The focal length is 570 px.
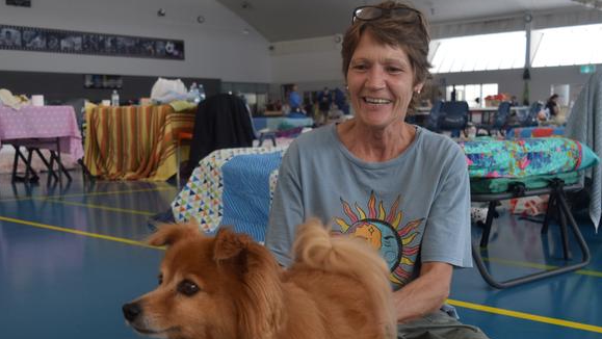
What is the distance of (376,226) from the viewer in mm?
1515

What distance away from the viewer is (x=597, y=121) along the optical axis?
12.3ft

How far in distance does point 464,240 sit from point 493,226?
11.1 ft

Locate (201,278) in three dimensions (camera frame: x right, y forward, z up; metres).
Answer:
(-0.20, 1.13, -0.22)

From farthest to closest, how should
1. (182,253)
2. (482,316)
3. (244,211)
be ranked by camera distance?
1. (244,211)
2. (482,316)
3. (182,253)

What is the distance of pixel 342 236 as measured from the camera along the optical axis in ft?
4.32

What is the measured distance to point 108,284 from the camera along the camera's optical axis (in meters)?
3.14

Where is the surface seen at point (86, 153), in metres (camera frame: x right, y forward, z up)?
(-3.35, 8.86, 0.25)

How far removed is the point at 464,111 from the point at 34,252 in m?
10.2

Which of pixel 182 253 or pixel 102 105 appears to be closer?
pixel 182 253

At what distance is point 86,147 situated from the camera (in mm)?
8896

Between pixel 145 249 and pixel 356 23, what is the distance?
2.85m

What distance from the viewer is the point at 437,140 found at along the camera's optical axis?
157 centimetres

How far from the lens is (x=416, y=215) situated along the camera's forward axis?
4.92 ft

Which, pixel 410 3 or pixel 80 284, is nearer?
pixel 410 3

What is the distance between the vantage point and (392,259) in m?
1.52

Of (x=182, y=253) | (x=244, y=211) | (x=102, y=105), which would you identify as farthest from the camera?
(x=102, y=105)

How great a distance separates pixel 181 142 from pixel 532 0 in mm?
15081

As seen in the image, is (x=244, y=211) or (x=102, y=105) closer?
(x=244, y=211)

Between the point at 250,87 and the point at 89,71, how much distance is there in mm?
7997

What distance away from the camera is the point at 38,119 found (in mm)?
7375

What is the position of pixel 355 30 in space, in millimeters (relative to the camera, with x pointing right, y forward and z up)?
(150, 1562, 384)

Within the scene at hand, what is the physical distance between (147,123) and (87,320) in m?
6.06
